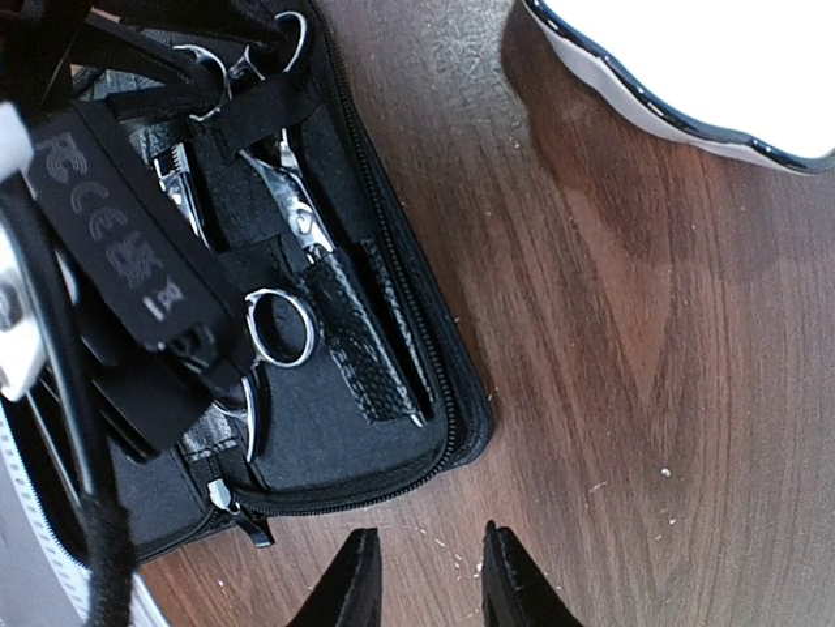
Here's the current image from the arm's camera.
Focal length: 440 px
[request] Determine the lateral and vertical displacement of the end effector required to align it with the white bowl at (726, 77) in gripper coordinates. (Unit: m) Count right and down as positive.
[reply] [0.066, -0.105]
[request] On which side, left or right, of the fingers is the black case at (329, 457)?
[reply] left
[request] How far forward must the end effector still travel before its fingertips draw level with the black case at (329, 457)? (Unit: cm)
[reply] 4.8
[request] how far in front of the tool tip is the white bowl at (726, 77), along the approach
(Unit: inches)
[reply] 1.0
